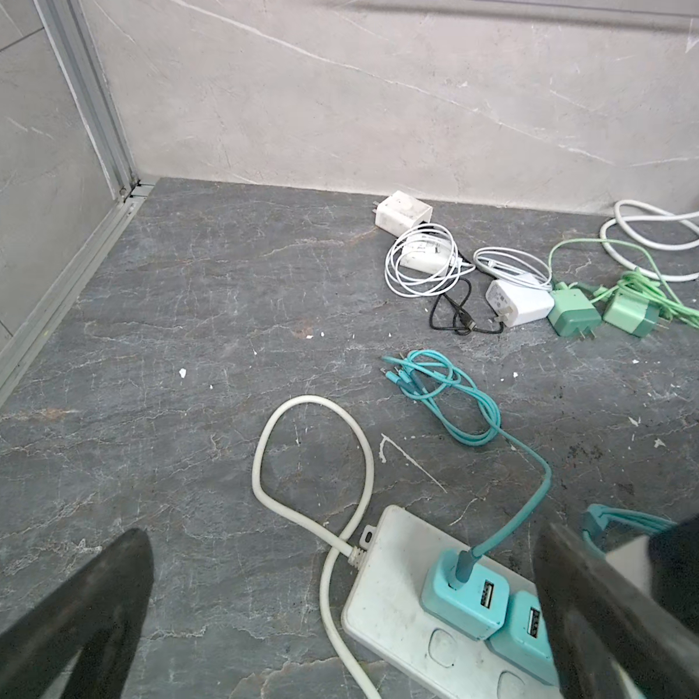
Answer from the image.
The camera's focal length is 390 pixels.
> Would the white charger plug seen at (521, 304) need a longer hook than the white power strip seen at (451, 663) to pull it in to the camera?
Yes
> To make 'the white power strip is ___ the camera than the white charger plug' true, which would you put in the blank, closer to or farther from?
Closer to
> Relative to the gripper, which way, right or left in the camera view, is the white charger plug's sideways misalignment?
Right
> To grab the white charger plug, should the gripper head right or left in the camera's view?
Right
